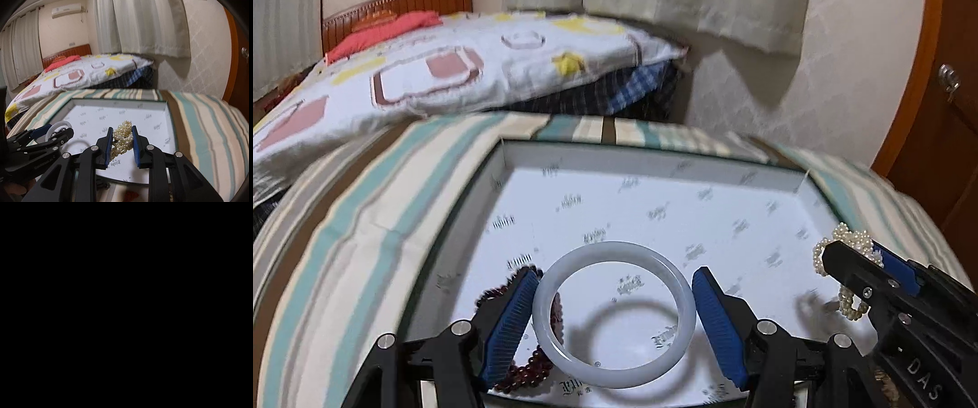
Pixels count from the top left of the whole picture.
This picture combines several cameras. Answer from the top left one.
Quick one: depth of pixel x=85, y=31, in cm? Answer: 195.0 cm
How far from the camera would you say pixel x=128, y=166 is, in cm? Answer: 14.9 cm
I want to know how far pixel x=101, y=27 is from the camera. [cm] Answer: 110.3 cm
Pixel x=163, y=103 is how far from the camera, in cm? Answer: 25.2 cm
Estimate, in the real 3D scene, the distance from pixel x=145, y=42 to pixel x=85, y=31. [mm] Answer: 2369 mm
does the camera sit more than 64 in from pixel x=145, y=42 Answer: No
